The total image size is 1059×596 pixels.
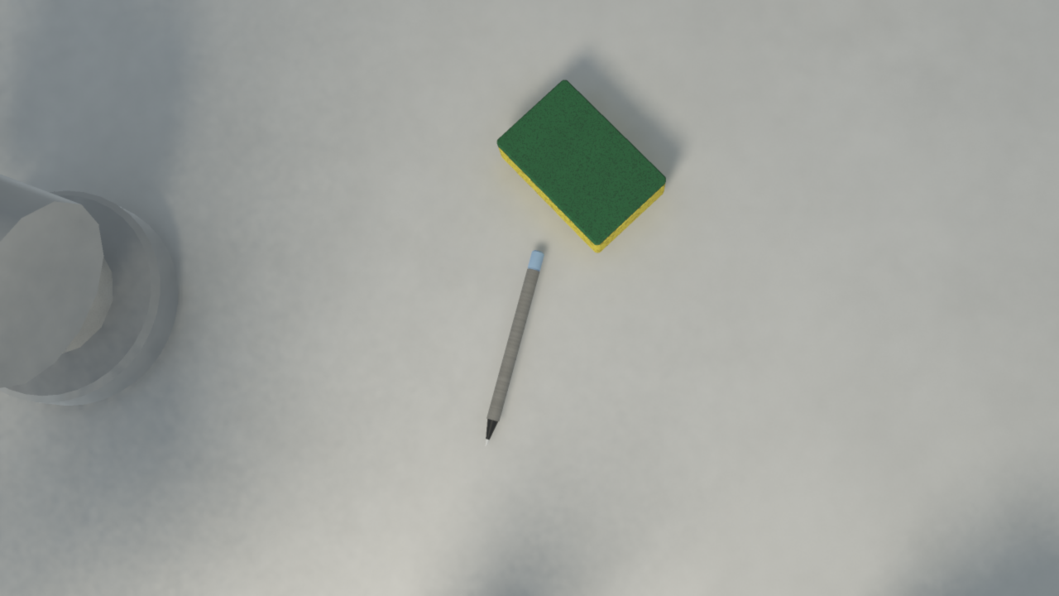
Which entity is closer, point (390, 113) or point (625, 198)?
point (625, 198)

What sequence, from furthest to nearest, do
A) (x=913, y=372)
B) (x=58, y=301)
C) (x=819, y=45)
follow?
(x=819, y=45), (x=913, y=372), (x=58, y=301)

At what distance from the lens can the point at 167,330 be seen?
0.654m

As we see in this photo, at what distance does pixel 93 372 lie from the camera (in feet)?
2.056

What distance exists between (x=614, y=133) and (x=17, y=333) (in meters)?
0.360

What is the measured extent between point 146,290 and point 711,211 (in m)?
0.363

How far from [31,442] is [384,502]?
9.40 inches

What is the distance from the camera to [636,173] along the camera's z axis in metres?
0.628

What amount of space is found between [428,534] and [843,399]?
0.271 metres

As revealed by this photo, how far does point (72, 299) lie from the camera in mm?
560

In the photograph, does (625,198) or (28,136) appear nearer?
(625,198)

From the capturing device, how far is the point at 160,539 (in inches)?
25.21

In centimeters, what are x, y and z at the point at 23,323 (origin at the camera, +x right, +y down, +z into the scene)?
(-26.4, 1.3, 52.5)

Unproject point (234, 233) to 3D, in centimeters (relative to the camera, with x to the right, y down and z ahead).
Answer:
(-19.7, -4.3, 67.2)

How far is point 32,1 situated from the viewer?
2.345 ft

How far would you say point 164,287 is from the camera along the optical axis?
0.644 m

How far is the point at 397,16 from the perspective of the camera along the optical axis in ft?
2.265

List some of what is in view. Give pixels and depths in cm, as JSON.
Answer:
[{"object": "pen", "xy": [514, 343], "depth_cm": 63.6}]
